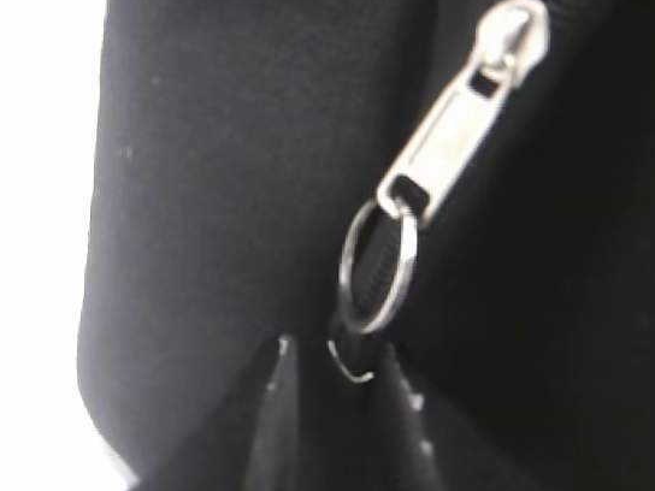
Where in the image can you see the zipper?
(455, 149)

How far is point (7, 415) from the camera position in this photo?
0.496 feet

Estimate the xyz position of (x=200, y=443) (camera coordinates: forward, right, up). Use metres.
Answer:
(0.080, -0.017, -0.026)

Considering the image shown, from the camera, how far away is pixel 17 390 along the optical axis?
15.7 cm

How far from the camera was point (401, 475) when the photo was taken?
0.278 feet

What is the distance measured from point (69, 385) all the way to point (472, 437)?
0.118 metres

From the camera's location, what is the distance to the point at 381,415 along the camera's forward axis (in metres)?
0.102

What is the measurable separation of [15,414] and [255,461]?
0.341 feet

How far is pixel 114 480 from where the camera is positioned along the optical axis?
0.144 m

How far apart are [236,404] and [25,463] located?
83 mm

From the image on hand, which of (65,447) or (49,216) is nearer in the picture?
(65,447)

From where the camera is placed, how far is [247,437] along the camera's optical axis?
0.268 feet

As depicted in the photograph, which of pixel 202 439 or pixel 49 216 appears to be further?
pixel 49 216

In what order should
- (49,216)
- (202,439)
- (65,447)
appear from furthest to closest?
(49,216), (65,447), (202,439)

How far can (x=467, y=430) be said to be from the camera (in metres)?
0.085

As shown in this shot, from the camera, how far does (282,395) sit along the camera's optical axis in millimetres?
95

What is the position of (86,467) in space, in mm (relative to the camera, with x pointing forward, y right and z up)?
(145, -58, -53)
